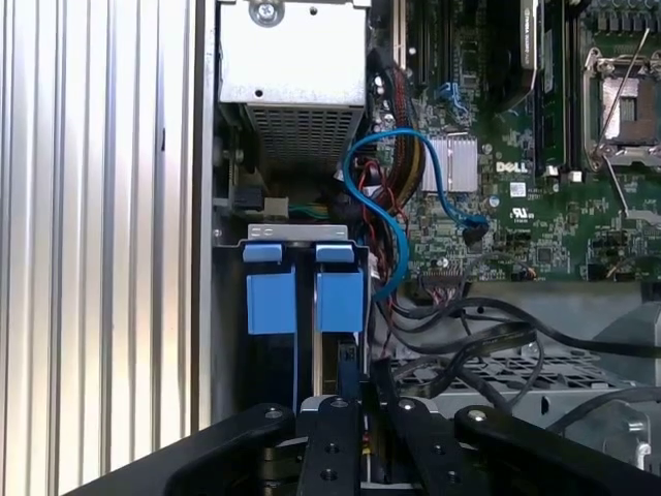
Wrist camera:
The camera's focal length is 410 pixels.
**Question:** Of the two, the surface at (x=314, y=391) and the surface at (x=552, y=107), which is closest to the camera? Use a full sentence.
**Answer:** When the surface at (x=314, y=391) and the surface at (x=552, y=107) are compared by distance to the camera, the closer is the surface at (x=314, y=391).

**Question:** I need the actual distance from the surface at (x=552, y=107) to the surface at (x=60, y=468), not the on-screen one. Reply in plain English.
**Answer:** Straight-line distance, the surface at (x=552, y=107) to the surface at (x=60, y=468): 474 millimetres.

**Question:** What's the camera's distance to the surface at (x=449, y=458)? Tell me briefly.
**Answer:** The depth of the surface at (x=449, y=458) is 90 millimetres.

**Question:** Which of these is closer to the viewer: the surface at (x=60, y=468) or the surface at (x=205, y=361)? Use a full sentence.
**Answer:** In the depth comparison of the surface at (x=60, y=468) and the surface at (x=205, y=361), the closer one is the surface at (x=205, y=361).

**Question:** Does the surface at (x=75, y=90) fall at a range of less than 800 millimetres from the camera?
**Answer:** yes

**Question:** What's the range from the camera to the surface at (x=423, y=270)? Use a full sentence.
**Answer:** From the viewpoint of this photo, the surface at (x=423, y=270) is 323 millimetres away.

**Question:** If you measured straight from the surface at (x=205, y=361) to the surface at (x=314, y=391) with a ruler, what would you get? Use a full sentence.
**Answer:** Going straight from the surface at (x=205, y=361) to the surface at (x=314, y=391) covers 52 millimetres.

